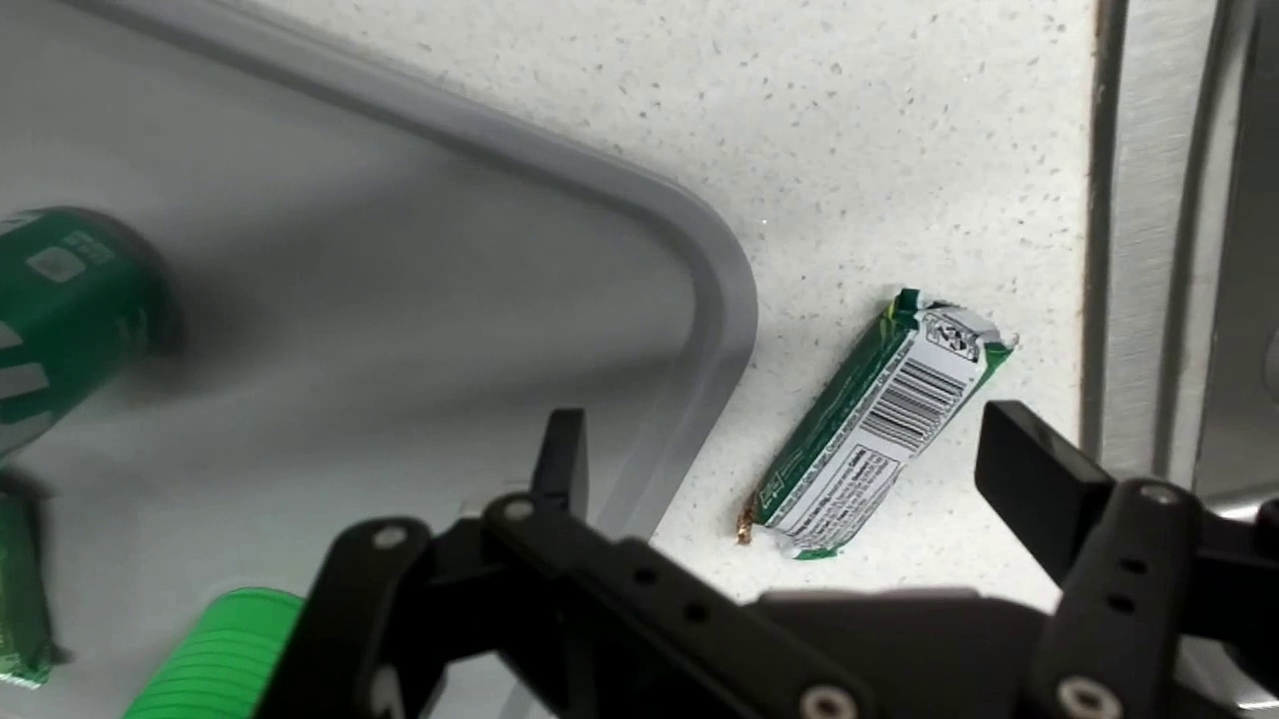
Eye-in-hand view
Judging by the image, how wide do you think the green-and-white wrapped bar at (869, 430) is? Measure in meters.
I'd estimate 0.041 meters.
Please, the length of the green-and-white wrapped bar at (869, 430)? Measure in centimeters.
I'd put the green-and-white wrapped bar at (869, 430) at 11.3 centimeters.
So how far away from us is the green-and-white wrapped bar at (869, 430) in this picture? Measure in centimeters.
Close to 26.4 centimeters.
